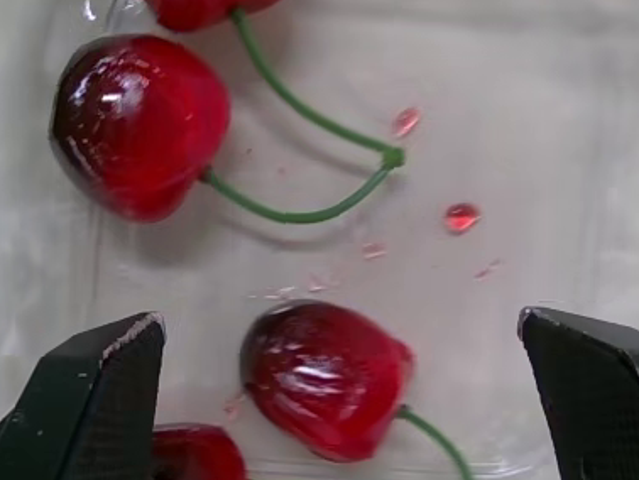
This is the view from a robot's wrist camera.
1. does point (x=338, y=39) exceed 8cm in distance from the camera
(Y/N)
Y.
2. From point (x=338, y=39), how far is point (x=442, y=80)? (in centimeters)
2.2
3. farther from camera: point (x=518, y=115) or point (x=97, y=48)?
point (x=518, y=115)
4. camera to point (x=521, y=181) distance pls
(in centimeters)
13.8
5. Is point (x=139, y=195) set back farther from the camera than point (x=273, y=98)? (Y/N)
N.
